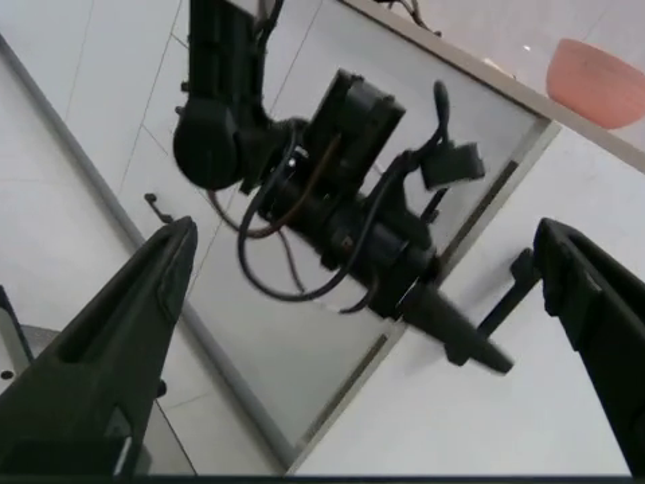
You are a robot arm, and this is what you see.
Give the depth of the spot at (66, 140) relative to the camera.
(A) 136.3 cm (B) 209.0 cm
(A) 136.3 cm
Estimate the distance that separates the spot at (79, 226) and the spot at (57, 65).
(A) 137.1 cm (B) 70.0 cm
(B) 70.0 cm
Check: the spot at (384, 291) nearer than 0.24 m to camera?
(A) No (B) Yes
(A) No
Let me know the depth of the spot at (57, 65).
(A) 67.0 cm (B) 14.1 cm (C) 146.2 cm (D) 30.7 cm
(C) 146.2 cm
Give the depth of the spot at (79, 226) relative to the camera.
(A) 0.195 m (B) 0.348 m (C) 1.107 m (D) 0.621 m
(C) 1.107 m
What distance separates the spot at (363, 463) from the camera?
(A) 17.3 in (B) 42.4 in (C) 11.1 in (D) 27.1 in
(D) 27.1 in
